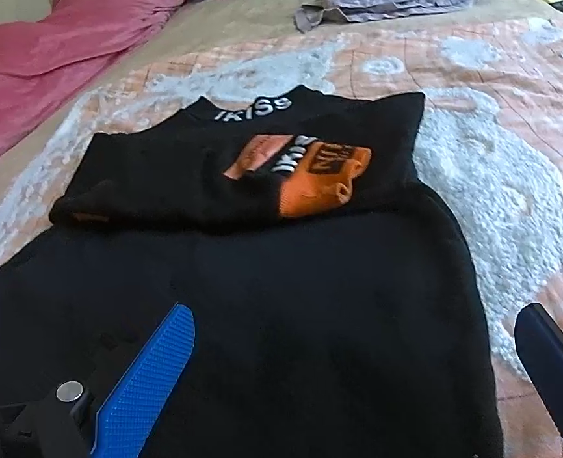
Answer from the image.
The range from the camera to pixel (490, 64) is 45cm.
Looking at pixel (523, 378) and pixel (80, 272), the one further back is pixel (80, 272).
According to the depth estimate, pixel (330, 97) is 43cm from the camera.
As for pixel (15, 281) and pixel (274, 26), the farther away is pixel (274, 26).
